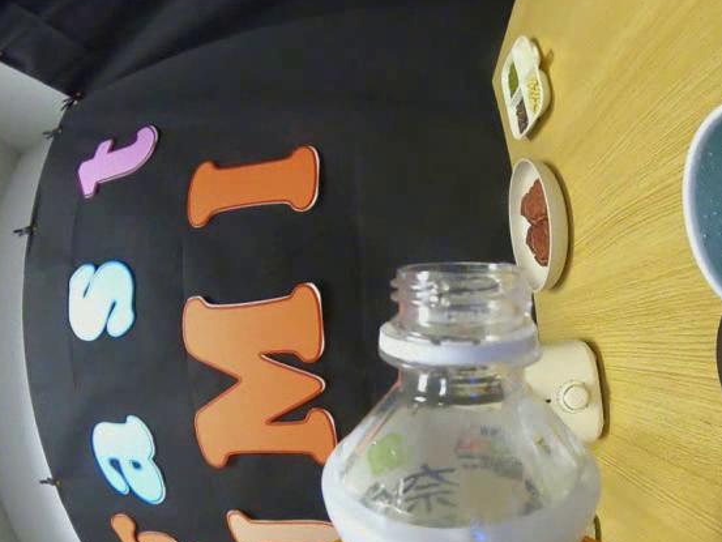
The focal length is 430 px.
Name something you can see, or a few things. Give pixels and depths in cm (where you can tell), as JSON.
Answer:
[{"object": "clear plastic bottle", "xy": [455, 476]}, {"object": "divided dish", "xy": [524, 84], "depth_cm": 52.8}]

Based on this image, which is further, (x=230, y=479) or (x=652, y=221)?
(x=230, y=479)

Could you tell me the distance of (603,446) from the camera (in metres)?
0.35

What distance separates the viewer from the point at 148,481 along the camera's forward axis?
0.74 m

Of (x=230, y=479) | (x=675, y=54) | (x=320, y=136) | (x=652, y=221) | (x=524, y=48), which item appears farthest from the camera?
(x=320, y=136)

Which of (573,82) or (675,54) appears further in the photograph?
(573,82)

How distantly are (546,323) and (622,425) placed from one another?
0.792ft

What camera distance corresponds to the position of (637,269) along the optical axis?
29.8 cm

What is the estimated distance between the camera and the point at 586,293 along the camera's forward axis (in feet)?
1.33

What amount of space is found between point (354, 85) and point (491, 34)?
13.20 inches

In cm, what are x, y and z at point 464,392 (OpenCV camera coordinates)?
(2.0, 2.7, 7.8)

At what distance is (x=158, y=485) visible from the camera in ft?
2.41

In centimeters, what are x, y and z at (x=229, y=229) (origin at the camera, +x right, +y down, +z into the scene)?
(-25.7, -9.9, 80.5)

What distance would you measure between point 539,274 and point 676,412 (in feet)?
1.06

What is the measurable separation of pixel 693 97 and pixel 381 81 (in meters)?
0.72

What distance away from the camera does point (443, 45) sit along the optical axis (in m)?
0.82

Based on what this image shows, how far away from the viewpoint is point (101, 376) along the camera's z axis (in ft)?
2.67

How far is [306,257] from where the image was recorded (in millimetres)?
757
